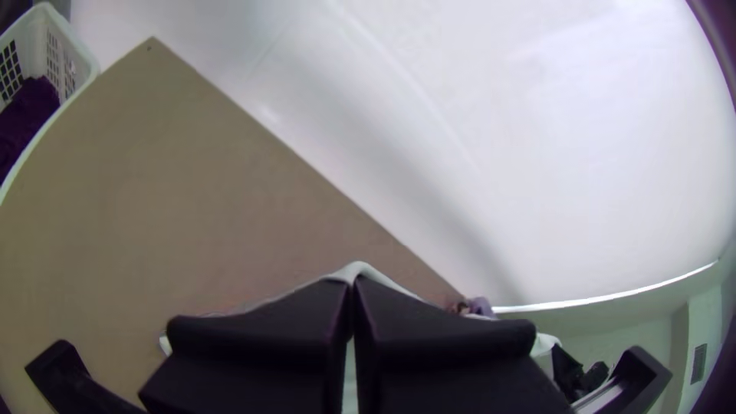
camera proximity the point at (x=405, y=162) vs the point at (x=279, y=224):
the point at (x=279, y=224)
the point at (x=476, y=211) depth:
21 in
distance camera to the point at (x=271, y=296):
14 in
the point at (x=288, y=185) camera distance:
17 in
